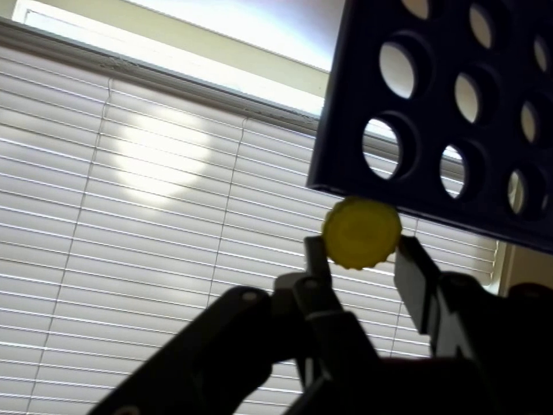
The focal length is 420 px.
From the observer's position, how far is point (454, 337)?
10.3 centimetres

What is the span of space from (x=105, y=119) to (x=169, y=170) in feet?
0.352

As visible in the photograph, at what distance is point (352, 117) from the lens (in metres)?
0.150

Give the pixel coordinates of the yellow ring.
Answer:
[360,230]

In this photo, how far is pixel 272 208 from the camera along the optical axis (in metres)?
0.642

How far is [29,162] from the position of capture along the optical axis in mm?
553

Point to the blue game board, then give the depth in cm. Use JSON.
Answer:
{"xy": [499, 146], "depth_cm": 17.0}

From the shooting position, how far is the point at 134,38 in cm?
61.8

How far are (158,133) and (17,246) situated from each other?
0.755ft

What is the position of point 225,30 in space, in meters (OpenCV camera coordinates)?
(-0.072, -0.251, 0.605)

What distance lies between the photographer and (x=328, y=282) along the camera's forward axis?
0.418 feet

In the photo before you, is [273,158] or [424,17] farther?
[273,158]

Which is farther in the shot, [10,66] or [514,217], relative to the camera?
[10,66]

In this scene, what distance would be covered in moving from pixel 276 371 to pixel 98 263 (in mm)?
309

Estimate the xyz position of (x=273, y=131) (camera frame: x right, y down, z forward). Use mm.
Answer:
(-4, -115, 642)

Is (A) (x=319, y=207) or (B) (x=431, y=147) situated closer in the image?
(B) (x=431, y=147)

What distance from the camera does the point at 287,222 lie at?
0.648m

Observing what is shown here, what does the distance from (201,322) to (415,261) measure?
0.249ft

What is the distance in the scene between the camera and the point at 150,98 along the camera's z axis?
0.594 m
